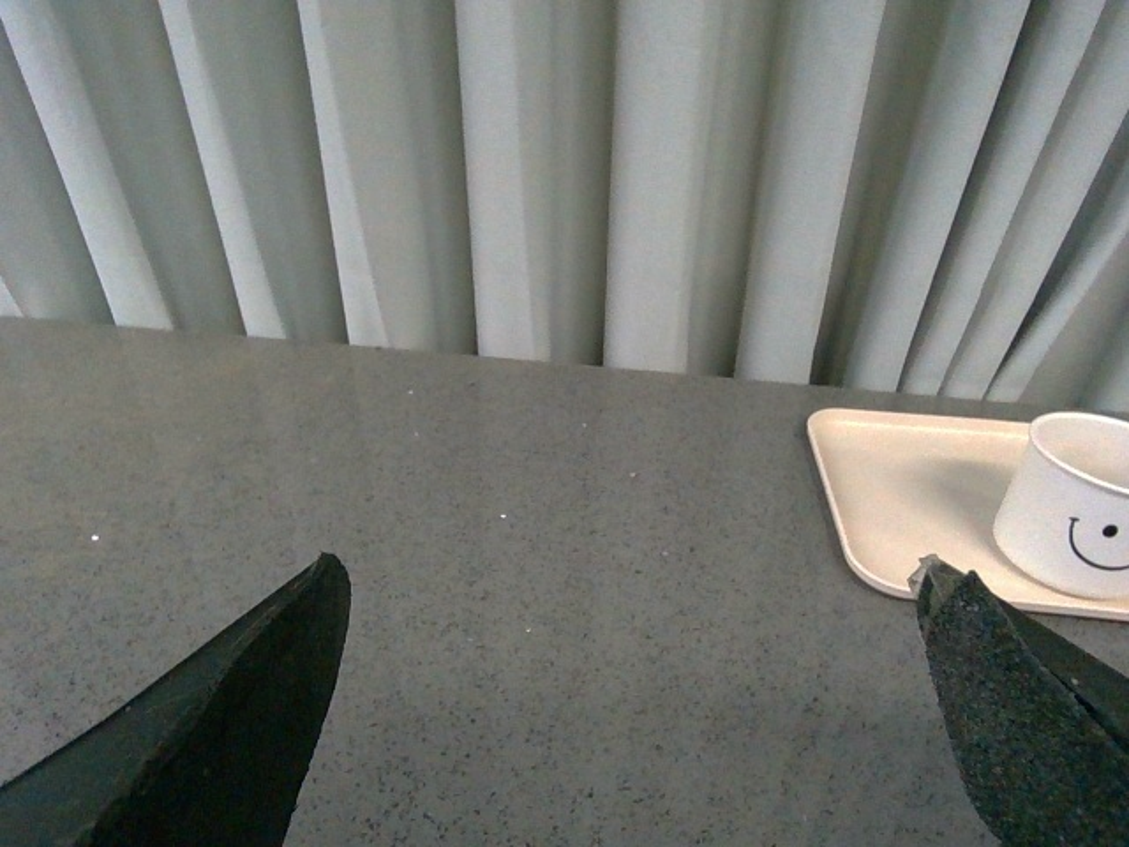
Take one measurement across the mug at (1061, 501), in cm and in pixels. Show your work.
Physical size ≈ 11.5 cm
Edges: (1061, 413), (1061, 590)
Size in the image = 590 - 413 = 177 px
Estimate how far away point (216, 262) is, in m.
0.724
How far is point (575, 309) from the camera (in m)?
0.693
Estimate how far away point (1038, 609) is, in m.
0.420
